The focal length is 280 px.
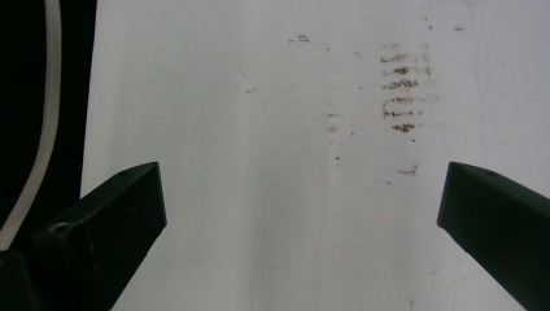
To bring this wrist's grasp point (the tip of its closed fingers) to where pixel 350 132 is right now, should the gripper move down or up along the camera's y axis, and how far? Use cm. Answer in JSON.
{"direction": "up", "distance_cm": 2.3}

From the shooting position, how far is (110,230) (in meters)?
0.068

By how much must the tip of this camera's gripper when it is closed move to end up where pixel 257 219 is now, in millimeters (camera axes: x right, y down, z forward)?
(-21, 40, 91)

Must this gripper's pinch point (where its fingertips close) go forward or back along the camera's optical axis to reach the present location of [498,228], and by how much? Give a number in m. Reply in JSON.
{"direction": "back", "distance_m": 0.037}

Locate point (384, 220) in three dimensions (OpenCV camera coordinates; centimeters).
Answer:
(8.0, 4.8, 20.5)

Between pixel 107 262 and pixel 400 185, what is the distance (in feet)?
0.636

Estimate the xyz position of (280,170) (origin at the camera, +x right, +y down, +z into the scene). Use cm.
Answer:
(0.5, 1.1, 20.8)

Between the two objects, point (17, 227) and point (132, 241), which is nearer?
point (132, 241)

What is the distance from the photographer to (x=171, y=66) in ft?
0.707

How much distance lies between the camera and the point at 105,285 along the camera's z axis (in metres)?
0.066

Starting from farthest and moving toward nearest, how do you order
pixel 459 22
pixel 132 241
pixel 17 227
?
1. pixel 459 22
2. pixel 17 227
3. pixel 132 241

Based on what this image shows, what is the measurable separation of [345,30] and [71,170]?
0.774 ft

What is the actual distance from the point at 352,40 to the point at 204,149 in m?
0.142

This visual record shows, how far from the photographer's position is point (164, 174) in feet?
0.674

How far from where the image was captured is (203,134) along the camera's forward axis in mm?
210

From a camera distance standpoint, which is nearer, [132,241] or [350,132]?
[132,241]

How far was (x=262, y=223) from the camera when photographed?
20.3 cm

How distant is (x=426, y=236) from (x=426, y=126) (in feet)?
0.269

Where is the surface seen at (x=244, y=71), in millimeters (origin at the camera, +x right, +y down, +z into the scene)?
(-23, -64, 216)

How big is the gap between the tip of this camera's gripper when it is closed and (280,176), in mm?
95

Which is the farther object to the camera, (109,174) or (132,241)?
(109,174)

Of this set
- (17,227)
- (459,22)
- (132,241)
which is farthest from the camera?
(459,22)

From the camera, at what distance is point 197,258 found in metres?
0.199

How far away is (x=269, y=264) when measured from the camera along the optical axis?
7.85 inches

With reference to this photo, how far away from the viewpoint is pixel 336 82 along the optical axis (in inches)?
8.52

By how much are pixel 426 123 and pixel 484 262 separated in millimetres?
154

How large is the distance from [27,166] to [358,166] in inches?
9.88
